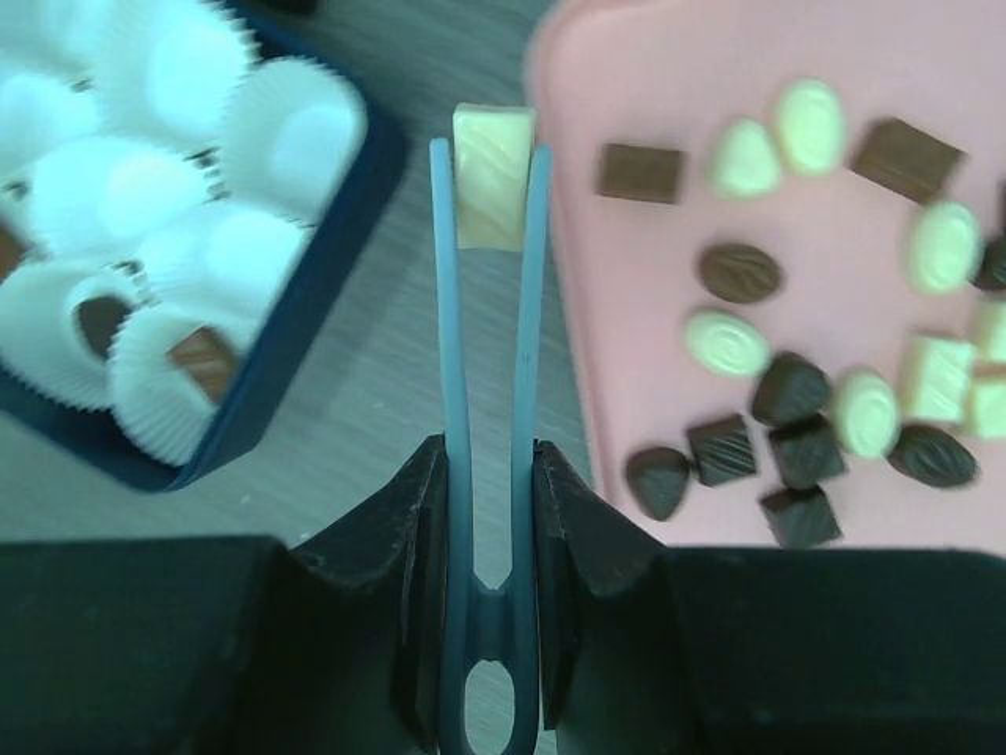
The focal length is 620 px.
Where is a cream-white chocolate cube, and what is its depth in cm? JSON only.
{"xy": [492, 153], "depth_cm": 14.9}
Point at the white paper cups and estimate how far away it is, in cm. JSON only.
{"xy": [291, 134], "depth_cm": 26.5}
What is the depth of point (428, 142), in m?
0.267
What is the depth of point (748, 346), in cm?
25.4
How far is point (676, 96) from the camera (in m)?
0.253
